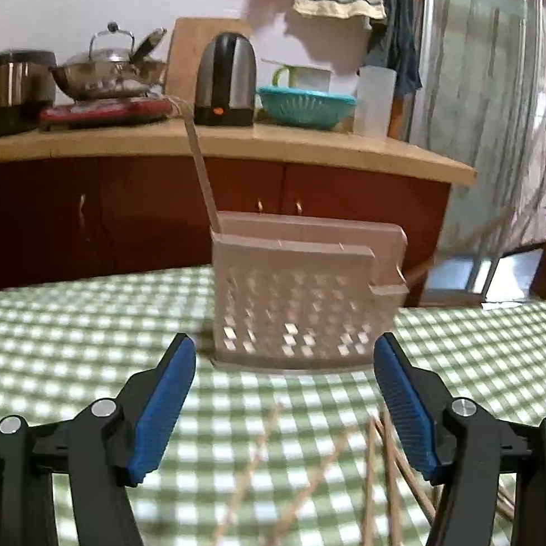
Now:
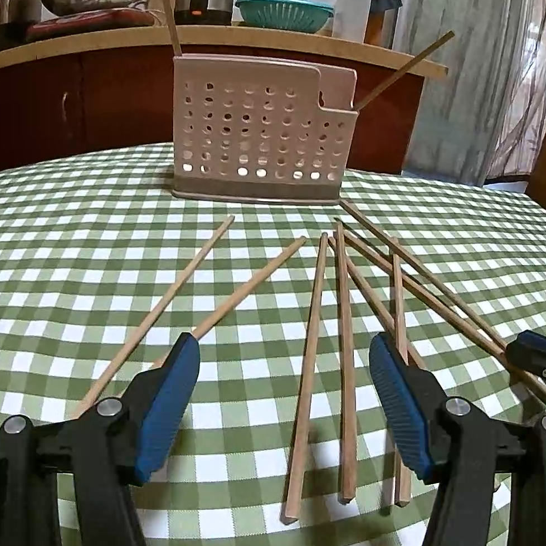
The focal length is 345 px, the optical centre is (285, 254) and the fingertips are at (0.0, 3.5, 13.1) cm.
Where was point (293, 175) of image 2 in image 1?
[339, 351]
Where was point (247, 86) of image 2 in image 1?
[295, 271]
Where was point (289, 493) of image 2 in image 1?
out of view
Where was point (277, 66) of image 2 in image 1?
[328, 254]
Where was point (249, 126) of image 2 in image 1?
[296, 310]
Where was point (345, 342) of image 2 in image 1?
[394, 540]
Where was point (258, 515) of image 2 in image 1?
out of view
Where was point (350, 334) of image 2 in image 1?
[398, 531]
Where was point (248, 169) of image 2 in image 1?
[294, 348]
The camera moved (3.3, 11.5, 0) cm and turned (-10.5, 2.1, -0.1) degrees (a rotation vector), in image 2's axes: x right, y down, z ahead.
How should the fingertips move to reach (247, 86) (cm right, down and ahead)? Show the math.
In image 1: (295, 271)
Lens distortion: too large to triangulate
Depth ≈ 28.4 cm
Right of the camera ≈ -3.4 cm
Down from the camera ≈ -15.2 cm
From the fingertips = (right, down, depth) - fingertips = (-3.4, -15.2, 28.4) - (0.0, 3.5, 13.1) = (-3.4, -18.7, 15.3) cm
Between the fingers? no
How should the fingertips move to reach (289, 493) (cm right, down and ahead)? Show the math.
In image 1: out of view, so can't triangulate
Depth ≈ 12.5 cm
Right of the camera ≈ 0.2 cm
Down from the camera ≈ 10.5 cm
From the fingertips = (right, down, depth) - fingertips = (0.2, 10.5, 12.5) - (0.0, 3.5, 13.1) = (0.2, 7.0, -0.6) cm
Between the fingers? no
